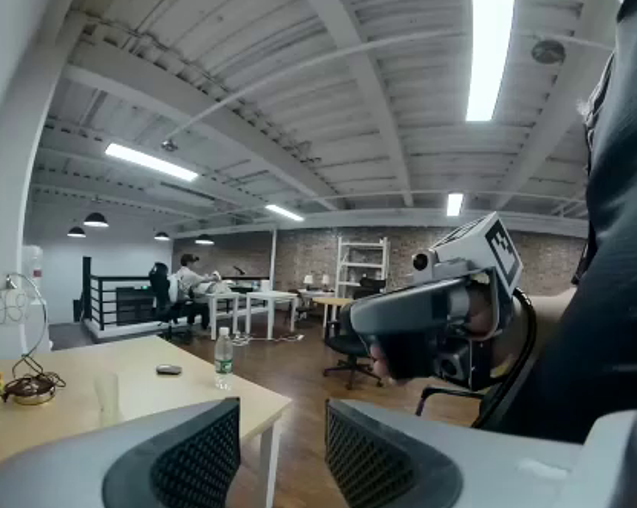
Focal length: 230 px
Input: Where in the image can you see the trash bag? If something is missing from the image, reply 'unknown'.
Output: unknown
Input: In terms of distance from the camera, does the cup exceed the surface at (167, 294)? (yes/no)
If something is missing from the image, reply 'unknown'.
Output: No.
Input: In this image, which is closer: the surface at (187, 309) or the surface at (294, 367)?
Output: The surface at (294, 367).
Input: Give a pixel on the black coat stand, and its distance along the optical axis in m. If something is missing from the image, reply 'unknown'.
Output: unknown
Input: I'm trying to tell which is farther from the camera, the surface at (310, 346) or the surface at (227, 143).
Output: The surface at (310, 346).
